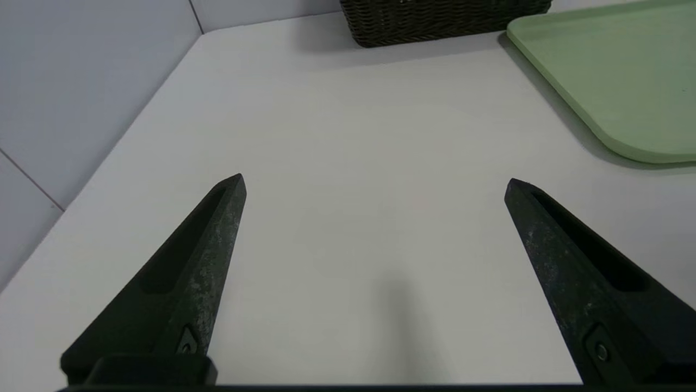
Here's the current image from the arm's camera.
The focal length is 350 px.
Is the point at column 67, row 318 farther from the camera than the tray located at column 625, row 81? no
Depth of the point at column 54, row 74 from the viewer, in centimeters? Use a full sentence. Relative to the camera, the point at column 54, row 74 sits at a depth of 31 centimeters.
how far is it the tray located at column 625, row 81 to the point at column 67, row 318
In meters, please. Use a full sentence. The tray located at column 625, row 81 and the point at column 67, row 318 sit about 0.46 meters from each other.
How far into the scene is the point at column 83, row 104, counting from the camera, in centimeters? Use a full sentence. Along the camera's viewing axis, the point at column 83, row 104 is 34 centimeters out.
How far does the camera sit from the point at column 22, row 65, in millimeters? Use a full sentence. The camera is separated from the point at column 22, row 65 by 279 millimeters.
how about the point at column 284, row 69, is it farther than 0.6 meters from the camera no
